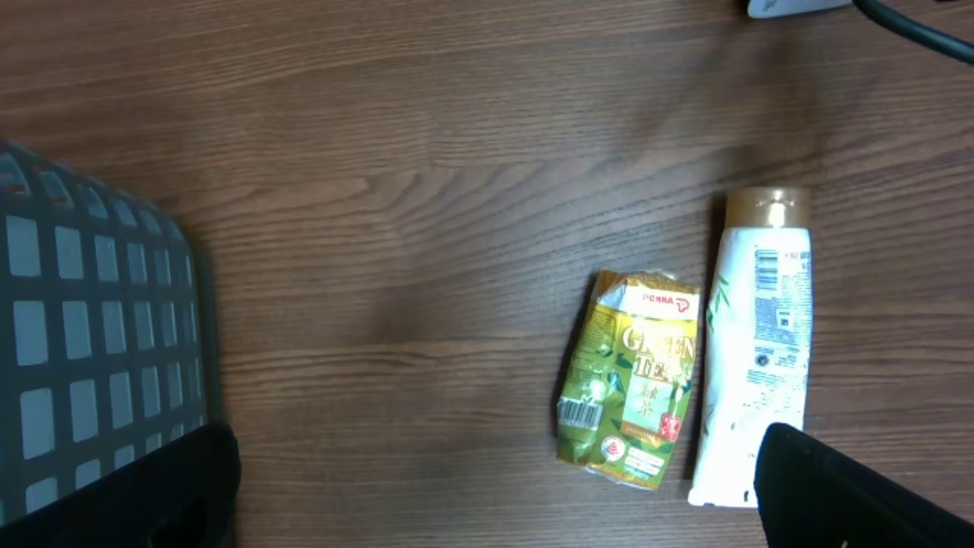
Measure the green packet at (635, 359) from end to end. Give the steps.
Actual size ≈ 12.8 cm
Edge pixels: (601, 473), (662, 274)
Size in pixels = √((662 − 601)² + (473 − 274)²) = 208 px
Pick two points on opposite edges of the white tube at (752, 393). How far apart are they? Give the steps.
Actual size ≈ 20.4 cm
Edge pixels: (742, 506), (771, 189)
Size in pixels = √((771 − 742)² + (506 − 189)²) = 318 px
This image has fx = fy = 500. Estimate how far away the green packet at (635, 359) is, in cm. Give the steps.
Depth = focal length × actual size ÷ size in pixels = 500 × 12.8 ÷ 208 = 30.8 cm
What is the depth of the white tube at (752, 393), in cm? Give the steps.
Depth = focal length × actual size ÷ size in pixels = 500 × 20.4 ÷ 318 = 32.1 cm
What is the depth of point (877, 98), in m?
0.348
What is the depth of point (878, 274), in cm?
34.1
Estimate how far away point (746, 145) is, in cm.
35.2
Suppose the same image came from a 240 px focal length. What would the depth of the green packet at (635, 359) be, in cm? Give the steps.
Depth = focal length × actual size ÷ size in pixels = 240 × 12.8 ÷ 208 = 14.8 cm
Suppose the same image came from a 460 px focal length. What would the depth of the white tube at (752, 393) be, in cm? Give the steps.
Depth = focal length × actual size ÷ size in pixels = 460 × 20.4 ÷ 318 = 29.5 cm
